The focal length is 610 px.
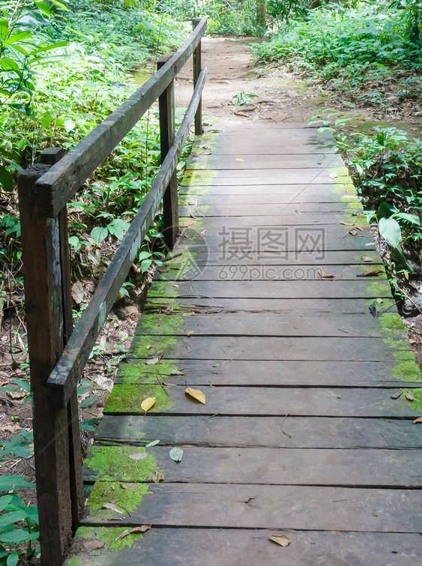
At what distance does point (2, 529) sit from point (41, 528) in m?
0.42

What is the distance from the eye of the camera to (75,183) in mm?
2084

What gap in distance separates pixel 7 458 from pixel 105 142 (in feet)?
6.21

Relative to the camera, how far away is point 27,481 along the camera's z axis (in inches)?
99.8

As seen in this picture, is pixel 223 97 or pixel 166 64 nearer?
pixel 166 64

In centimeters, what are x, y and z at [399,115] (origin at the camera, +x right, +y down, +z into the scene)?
(228, -202, 718)

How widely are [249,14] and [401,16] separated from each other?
9.91m

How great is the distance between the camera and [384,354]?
3241mm

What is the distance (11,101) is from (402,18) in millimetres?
7047

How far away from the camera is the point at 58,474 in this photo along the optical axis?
2087 millimetres

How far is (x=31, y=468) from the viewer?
11.0 feet

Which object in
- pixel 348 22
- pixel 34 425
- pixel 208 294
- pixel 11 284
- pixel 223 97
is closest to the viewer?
pixel 34 425

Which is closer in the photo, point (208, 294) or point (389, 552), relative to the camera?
point (389, 552)

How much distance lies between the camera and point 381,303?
145 inches

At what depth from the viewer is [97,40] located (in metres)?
8.88

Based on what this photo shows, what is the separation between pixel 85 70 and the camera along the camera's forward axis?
6980 millimetres

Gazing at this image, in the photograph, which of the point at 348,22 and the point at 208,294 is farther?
the point at 348,22

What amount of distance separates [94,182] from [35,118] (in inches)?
31.5

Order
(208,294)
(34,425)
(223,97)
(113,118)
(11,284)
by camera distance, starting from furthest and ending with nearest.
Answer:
(223,97) > (11,284) > (208,294) > (113,118) > (34,425)

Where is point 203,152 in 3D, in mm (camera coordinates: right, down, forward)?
(-74, -1326, 6131)

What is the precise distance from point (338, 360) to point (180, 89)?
764 cm

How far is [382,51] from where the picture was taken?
358 inches

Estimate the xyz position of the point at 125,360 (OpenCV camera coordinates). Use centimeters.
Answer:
(-46, 42, 333)
